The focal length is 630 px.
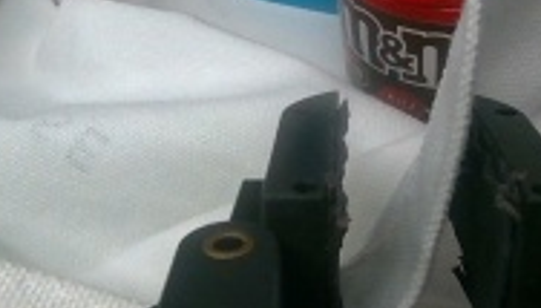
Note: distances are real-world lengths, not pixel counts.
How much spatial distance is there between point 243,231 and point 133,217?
0.068 metres

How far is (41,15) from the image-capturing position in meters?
0.212

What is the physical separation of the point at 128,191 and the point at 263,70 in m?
0.043

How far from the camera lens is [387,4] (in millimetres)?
142

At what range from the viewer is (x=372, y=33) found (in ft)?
0.504

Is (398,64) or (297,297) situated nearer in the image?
(297,297)

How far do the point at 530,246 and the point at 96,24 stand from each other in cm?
14.3

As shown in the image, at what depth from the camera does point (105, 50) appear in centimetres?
17.7

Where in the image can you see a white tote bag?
[15,151]

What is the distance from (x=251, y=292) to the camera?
66 mm

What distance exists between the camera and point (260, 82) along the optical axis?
0.496ft

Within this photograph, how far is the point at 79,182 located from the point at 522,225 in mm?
104

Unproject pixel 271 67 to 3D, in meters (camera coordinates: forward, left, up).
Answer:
(0.153, -0.001, 0.021)

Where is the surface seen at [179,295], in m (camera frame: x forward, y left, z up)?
(0.066, 0.009, -0.014)

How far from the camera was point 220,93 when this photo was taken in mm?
156

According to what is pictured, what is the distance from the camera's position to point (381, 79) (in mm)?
164
